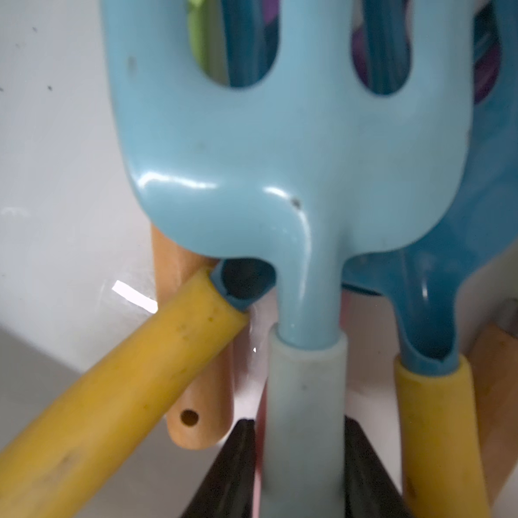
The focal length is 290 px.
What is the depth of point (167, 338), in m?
0.07
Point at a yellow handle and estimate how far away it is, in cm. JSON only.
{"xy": [52, 467], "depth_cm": 6.2}
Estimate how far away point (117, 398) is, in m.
0.07
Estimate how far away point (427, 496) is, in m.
0.07
